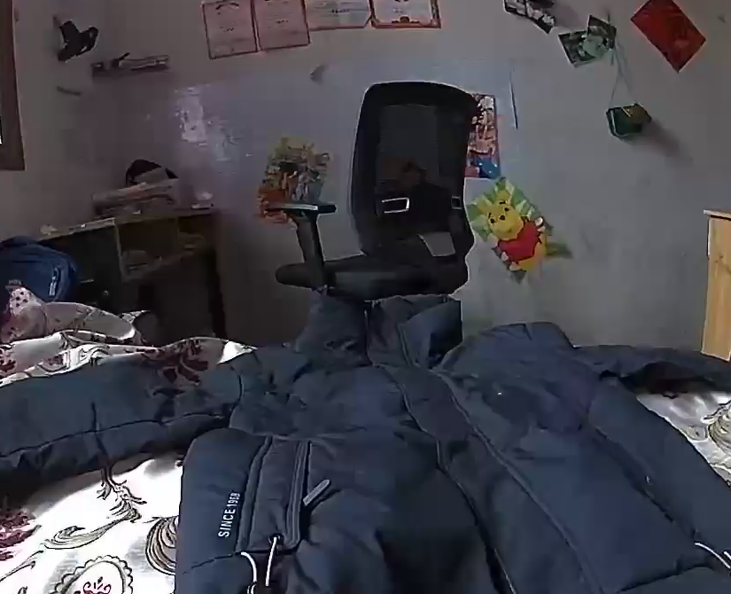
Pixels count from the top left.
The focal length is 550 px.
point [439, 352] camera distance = 80.9 centimeters.
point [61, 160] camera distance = 162.8 centimeters.
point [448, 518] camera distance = 33.7 centimeters.
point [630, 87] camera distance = 216.6 centimeters.
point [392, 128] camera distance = 136.6 centimeters.
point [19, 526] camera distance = 38.7 centimeters.
